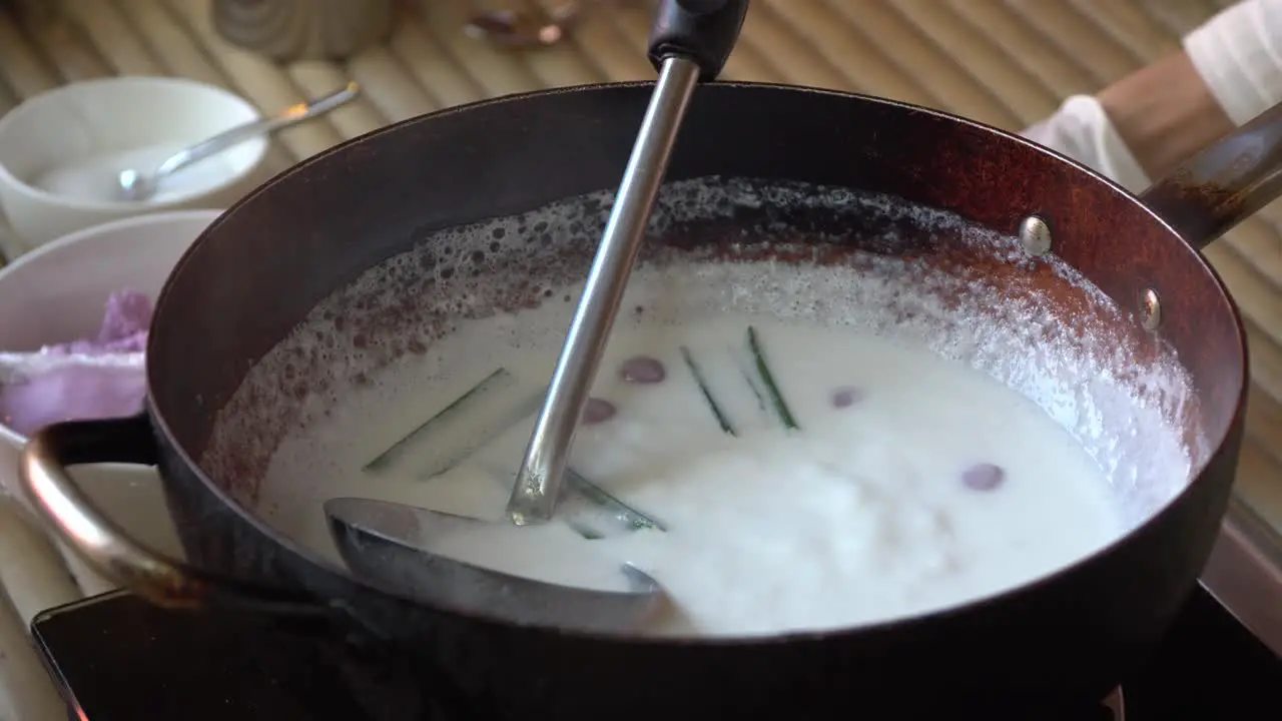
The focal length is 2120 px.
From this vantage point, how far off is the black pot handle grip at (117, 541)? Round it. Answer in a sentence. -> The black pot handle grip at (117, 541) sits 56 cm from the camera.
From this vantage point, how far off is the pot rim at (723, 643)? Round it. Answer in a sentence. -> The pot rim at (723, 643) sits 54 cm from the camera.
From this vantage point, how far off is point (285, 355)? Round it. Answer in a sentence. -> Point (285, 355) sits 76 cm from the camera.
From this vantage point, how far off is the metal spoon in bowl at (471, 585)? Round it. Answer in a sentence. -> The metal spoon in bowl at (471, 585) sits 63 cm from the camera.
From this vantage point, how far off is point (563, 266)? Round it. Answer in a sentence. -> Point (563, 266) sits 83 cm from the camera.
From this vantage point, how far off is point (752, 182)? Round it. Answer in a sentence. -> Point (752, 182) sits 82 cm from the camera.
